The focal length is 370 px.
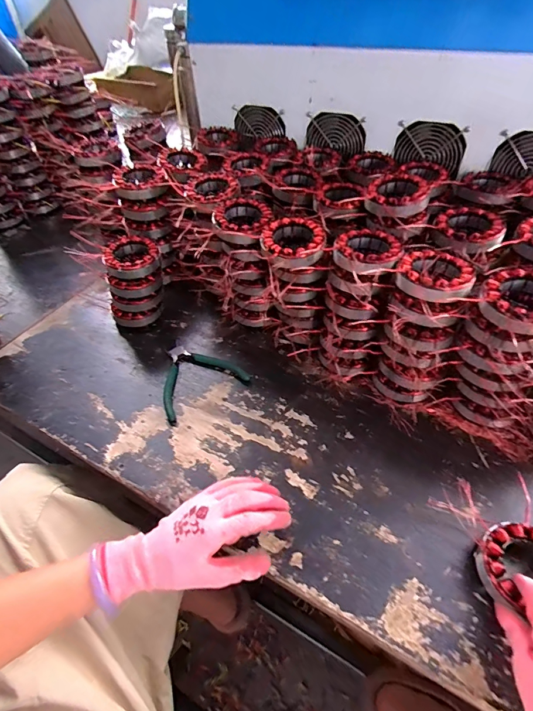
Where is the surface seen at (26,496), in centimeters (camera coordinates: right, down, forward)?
(-29.7, 17.5, 46.2)

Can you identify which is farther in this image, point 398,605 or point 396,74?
point 396,74

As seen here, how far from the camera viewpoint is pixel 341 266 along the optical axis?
1.597 feet

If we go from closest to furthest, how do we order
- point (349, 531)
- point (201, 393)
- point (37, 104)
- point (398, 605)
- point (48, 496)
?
point (398, 605) → point (349, 531) → point (48, 496) → point (201, 393) → point (37, 104)

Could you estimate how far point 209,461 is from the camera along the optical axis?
48.2cm

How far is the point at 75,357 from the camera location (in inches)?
24.24

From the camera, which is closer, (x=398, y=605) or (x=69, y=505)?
(x=398, y=605)

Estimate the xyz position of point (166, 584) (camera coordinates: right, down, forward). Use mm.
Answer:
(-95, 215, 352)

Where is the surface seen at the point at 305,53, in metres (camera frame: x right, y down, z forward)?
(0.066, -0.513, 0.635)

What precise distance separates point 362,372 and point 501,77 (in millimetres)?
491

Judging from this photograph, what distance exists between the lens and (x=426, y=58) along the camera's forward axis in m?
0.573

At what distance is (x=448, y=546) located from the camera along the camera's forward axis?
0.406 meters

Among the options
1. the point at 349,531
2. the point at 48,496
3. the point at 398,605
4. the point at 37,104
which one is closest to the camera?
the point at 398,605

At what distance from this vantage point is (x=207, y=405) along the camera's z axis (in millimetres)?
548

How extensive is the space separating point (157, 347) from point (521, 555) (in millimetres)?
557

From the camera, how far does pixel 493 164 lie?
620mm

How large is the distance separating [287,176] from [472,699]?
70.6cm

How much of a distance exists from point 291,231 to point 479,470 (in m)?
0.401

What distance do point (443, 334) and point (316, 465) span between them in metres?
0.227

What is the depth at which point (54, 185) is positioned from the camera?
3.188 feet

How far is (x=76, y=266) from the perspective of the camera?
0.737 m

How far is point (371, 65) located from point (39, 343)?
71.2 centimetres

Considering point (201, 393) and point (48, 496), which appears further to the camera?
point (201, 393)
